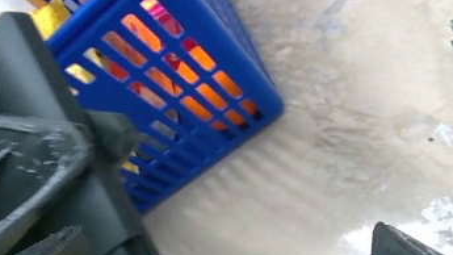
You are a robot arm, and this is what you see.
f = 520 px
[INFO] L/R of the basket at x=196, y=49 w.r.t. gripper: Left.
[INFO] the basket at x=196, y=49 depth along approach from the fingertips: 21.5 centimeters.
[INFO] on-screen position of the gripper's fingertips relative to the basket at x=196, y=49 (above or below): Below.
